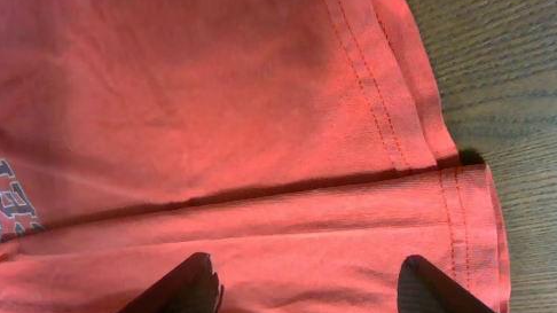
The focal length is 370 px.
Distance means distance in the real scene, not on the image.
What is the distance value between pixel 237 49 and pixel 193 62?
2.9 centimetres

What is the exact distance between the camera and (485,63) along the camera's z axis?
13.5cm

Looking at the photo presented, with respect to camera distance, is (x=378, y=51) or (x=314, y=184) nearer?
(x=378, y=51)

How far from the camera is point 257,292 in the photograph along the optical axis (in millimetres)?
241

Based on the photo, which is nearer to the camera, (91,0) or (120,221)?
(91,0)

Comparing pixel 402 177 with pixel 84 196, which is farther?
pixel 84 196

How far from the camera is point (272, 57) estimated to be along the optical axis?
175mm

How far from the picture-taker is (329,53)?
0.16m

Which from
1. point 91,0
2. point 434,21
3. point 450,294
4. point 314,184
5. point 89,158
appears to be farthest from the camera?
point 89,158

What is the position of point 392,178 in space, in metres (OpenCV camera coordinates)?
(0.053, 0.010, 0.171)

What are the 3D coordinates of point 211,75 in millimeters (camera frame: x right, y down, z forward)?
(-34, -42, 194)

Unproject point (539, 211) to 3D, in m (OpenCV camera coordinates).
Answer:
(0.108, 0.023, 0.147)

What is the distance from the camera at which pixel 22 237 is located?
0.35 metres

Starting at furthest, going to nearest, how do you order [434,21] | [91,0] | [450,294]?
[91,0]
[434,21]
[450,294]

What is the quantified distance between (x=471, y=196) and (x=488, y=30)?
0.07 m

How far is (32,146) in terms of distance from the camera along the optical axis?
29.4cm

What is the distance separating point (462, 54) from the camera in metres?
0.14

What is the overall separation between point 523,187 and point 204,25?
16.2cm

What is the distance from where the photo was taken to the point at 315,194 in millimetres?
192

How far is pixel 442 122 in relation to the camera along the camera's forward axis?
149mm

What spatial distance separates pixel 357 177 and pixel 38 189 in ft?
0.88

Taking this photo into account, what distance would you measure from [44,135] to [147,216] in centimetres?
10.2

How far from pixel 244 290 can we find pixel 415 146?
150mm
